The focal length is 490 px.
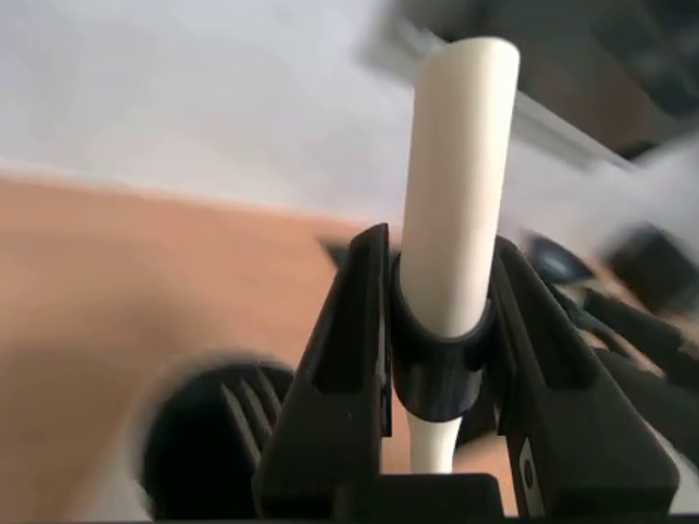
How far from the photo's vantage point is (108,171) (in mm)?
704

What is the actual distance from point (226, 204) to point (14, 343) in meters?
0.400

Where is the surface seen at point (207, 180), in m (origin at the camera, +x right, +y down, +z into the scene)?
(-0.223, -0.129, 0.797)

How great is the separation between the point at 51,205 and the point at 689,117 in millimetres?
1052

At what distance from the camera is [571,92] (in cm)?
78.5

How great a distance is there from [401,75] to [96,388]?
2.020ft

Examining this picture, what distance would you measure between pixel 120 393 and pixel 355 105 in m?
0.553

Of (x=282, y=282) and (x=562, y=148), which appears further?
(x=562, y=148)

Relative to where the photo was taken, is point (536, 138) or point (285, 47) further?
point (536, 138)

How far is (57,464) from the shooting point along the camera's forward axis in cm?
40.1

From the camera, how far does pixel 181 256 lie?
2.142 feet

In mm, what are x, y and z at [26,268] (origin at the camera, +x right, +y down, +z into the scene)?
(-324, 7, 520)

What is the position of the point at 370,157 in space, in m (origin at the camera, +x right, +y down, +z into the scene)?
(0.041, -0.194, 0.913)

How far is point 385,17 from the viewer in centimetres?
69.9

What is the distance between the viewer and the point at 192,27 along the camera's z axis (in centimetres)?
60.5

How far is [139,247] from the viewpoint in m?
0.625

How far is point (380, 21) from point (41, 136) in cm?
47.0

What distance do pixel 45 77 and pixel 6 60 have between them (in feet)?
0.119

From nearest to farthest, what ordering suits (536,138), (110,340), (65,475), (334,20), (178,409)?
(178,409) < (65,475) < (110,340) < (334,20) < (536,138)

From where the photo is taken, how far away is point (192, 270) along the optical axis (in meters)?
0.645

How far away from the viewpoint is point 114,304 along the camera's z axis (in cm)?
54.3

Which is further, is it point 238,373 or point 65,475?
point 65,475

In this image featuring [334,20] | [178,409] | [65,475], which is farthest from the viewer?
[334,20]
